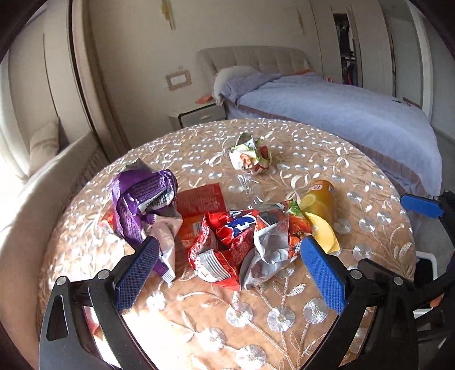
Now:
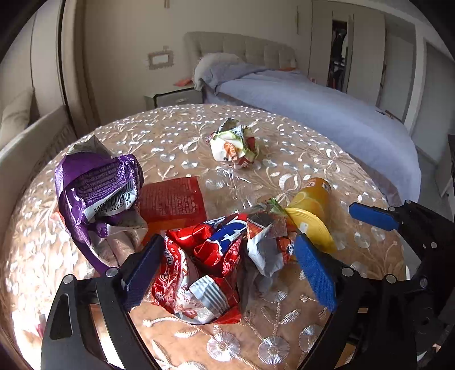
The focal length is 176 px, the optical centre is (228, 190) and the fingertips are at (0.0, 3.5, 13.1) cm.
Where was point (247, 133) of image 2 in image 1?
[260, 143]
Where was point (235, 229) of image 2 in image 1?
[246, 221]
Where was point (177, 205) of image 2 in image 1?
[204, 204]
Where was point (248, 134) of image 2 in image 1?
[261, 144]
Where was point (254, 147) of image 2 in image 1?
[267, 154]
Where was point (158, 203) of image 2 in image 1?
[190, 203]
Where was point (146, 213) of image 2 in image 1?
[181, 211]
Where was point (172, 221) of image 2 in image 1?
[201, 215]
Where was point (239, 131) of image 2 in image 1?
[252, 143]
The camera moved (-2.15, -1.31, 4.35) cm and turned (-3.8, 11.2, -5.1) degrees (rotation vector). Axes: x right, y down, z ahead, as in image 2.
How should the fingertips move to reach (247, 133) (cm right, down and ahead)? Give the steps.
In image 1: (260, 143)
Lens distortion: small
With the camera's turn undone = (260, 143) rotated by (3.8, -11.2, 5.1) degrees = (230, 133)
Parallax in x = 230 - 247 = -17 px
Pixels from centre = 230 - 228 = 2 px
Depth = (focal length * move right - pixels from centre * move ahead) / parallax = (176 * (-2.15) - 2 * 4.35) / (-17) = (-378.4 - 8.7) / (-17) = -387.1 / (-17) = 22.8 cm
Right of the camera: about 2.6 cm
Down from the camera: about -7.8 cm
Offset = (right, down, depth) - fingertips = (2.6, -7.8, 22.8) - (0.0, 3.5, 13.1) = (2.6, -11.3, 9.7) cm
Between the fingers? no
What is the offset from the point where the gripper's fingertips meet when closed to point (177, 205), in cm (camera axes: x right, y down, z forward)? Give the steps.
In image 1: (204, 204)
Lens distortion: small
With the camera's turn undone = (204, 204) rotated by (3.8, -11.2, 5.1) degrees = (167, 189)
Parallax in y = 189 - 205 = -16 px
Pixels from centre = 189 - 190 = -1 px
Depth = (focal length * move down - pixels from centre * move ahead) / parallax = (176 * (-1.31) - (-1) * 4.35) / (-16) = (-230.56 - (-4.35)) / (-16) = -226.21 / (-16) = 14.1 cm
Right of the camera = (x - centre x) * depth / focal length = (177 - 228) * 14.1 / 176 = -4.1 cm
Down from the camera = (y - centre y) * depth / focal length = (205 - 190) * 14.1 / 176 = 1.2 cm
Offset = (right, down, depth) - fingertips = (-4.1, 1.2, 14.1) - (0.0, 3.5, 13.1) = (-4.1, -2.3, 1.0) cm
Between the fingers? no
